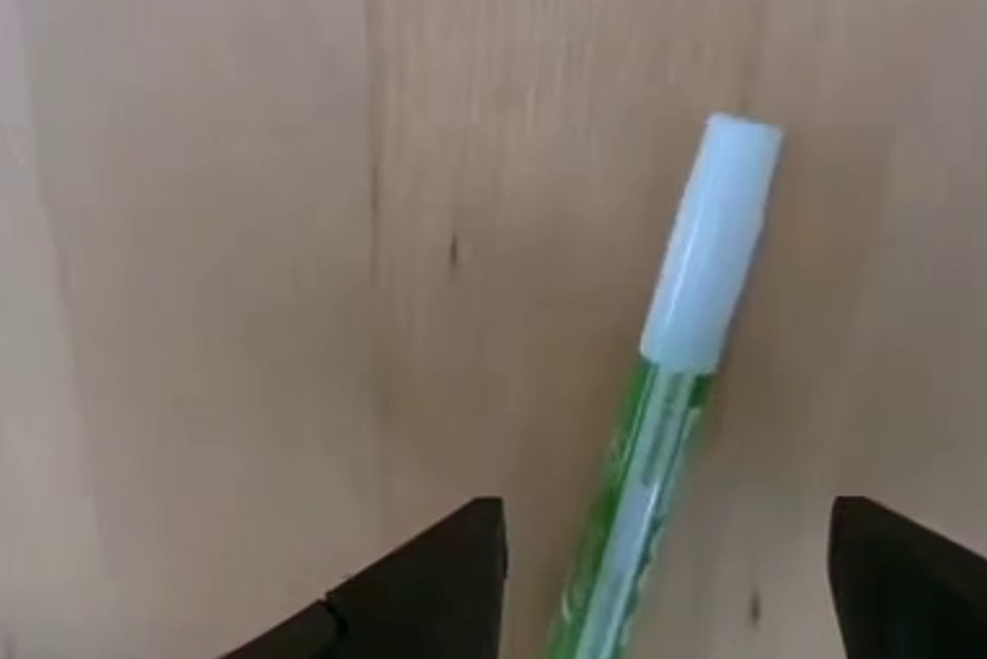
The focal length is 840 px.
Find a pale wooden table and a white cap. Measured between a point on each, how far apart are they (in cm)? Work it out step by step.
Pale wooden table: at (71, 280), depth ≈ 11.5 cm
White cap: at (714, 244), depth ≈ 10.1 cm
Difference in the image plane ≈ 8.6 cm
Depth difference = 11.5 − 10.1 = 1.4 cm
Distance = √(difference in the image plane² + depth difference²) = √(8.6² + 1.4²) = 8.7 cm
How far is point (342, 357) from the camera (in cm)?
11.3
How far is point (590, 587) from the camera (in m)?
0.11
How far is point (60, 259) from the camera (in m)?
0.11
